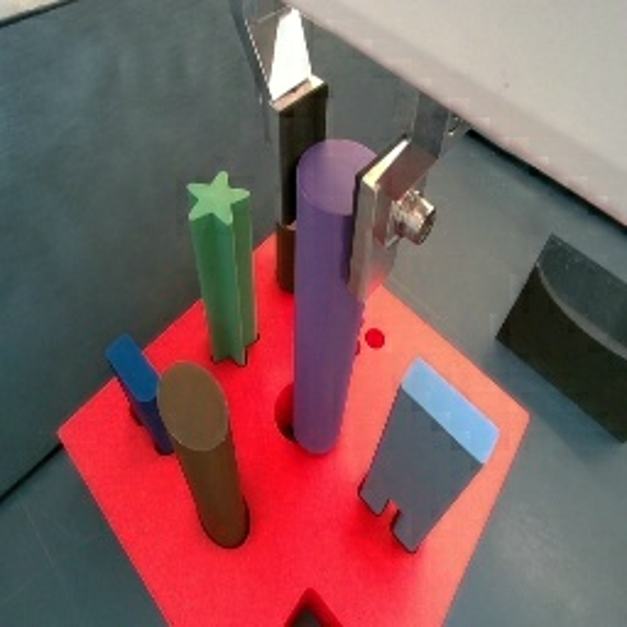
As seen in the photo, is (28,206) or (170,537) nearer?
(170,537)

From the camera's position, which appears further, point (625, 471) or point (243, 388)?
point (625, 471)

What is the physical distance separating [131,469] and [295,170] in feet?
0.587

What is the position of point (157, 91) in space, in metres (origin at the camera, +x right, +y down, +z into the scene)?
(-0.126, -0.144, 0.325)

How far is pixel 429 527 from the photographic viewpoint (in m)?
0.196

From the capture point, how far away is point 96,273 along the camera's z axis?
0.300 metres

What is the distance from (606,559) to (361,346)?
211 mm

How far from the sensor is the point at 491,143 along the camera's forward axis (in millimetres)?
531

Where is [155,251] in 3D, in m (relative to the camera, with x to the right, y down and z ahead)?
(-0.129, -0.042, 0.327)

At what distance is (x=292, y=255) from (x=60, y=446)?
0.210 metres

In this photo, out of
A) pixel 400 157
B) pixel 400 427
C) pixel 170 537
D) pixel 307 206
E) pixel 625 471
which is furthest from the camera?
pixel 625 471

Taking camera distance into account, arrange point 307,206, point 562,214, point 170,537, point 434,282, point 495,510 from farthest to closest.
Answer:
point 562,214 → point 434,282 → point 495,510 → point 170,537 → point 307,206

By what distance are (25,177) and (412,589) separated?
0.328 metres

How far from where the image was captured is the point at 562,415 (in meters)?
0.332

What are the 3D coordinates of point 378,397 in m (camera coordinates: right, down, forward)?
(0.051, 0.043, 0.272)

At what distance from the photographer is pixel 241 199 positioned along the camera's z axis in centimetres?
20.9

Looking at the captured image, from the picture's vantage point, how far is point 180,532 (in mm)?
222

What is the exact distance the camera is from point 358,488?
0.789 ft

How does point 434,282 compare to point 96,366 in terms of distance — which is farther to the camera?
point 434,282

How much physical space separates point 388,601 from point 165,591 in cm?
12.2

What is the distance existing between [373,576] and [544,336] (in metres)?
0.227

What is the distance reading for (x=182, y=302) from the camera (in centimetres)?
34.2

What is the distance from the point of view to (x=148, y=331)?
1.063ft
